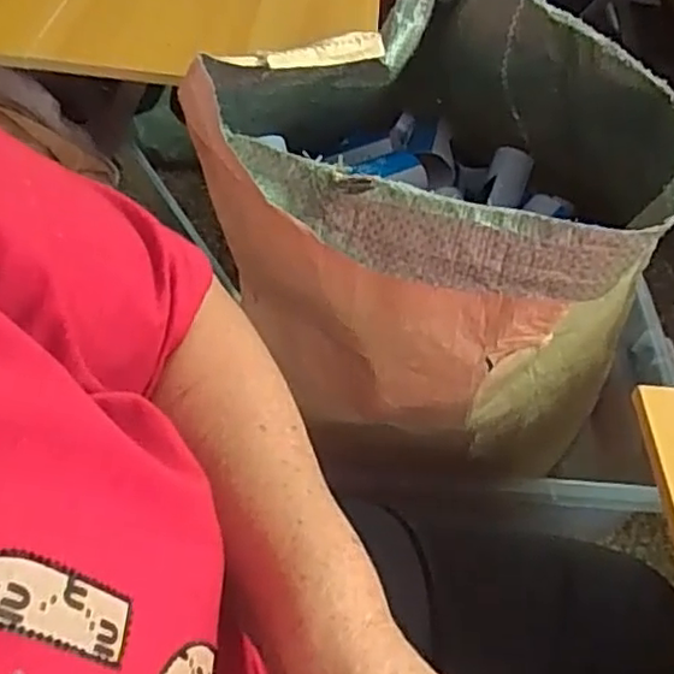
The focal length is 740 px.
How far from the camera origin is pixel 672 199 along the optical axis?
388 millimetres

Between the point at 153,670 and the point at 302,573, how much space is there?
54mm

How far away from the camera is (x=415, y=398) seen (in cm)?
52.7

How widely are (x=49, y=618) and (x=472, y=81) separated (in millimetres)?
559

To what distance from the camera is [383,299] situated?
18.20 inches

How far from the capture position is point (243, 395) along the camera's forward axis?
0.291 metres

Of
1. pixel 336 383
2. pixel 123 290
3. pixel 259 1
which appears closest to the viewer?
pixel 123 290

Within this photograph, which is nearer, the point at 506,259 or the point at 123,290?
the point at 123,290

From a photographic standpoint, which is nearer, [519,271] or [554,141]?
[519,271]

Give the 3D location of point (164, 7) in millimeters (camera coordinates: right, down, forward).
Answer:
(-240, -457, 975)

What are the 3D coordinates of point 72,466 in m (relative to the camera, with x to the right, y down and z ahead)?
(-0.068, 0.032, 0.195)

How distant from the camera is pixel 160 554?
0.215m

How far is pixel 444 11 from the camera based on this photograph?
0.632 m

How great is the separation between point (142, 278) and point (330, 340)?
0.851ft

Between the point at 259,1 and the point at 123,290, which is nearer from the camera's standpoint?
the point at 123,290

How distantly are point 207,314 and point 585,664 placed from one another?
354 mm

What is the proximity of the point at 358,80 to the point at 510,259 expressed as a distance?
23.9cm

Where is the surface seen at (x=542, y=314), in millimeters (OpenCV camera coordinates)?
(122, -14, 435)

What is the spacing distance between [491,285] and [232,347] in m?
0.171

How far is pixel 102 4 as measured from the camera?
3.225 ft

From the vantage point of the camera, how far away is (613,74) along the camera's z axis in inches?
18.26

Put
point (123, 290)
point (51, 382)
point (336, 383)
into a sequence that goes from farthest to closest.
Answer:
1. point (336, 383)
2. point (123, 290)
3. point (51, 382)

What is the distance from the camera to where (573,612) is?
509 millimetres
